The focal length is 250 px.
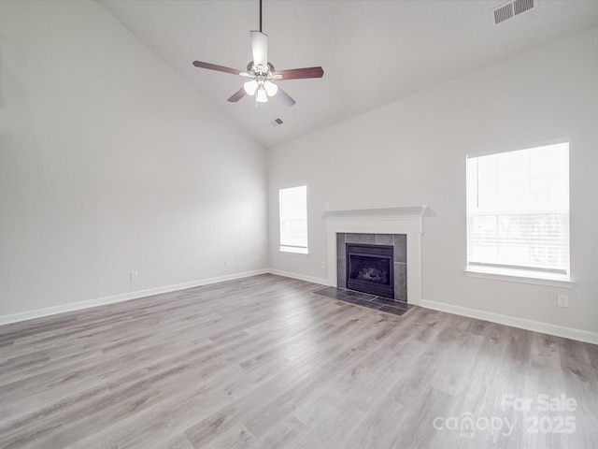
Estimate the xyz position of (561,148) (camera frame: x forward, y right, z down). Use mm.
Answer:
(2711, 2880, -837)

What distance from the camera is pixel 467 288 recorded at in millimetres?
3275

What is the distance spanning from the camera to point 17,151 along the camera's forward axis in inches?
132

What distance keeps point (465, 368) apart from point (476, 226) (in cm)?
190

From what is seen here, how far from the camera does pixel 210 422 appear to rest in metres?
1.60

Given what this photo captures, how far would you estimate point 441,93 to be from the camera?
3.46 metres

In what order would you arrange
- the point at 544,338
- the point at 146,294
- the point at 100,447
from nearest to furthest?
1. the point at 100,447
2. the point at 544,338
3. the point at 146,294

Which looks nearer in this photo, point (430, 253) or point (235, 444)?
point (235, 444)

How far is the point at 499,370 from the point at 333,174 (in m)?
3.71

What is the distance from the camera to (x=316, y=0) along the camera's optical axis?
295cm

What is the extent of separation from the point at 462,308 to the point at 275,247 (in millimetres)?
4055

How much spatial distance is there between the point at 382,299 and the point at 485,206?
1961mm

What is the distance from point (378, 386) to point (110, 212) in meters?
4.53

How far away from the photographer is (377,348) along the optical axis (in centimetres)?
249

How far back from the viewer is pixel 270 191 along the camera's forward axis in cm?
627

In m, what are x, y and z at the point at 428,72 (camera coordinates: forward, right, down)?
(3.35, 1.76, -2.06)

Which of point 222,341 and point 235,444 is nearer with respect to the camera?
point 235,444

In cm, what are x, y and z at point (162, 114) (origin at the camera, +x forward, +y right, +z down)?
(460, -255, -205)

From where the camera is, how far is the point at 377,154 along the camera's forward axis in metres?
4.20

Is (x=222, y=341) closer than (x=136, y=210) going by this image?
Yes

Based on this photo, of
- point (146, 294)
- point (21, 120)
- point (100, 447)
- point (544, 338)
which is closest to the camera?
point (100, 447)

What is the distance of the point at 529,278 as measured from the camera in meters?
2.82

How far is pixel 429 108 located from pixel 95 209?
17.5 feet
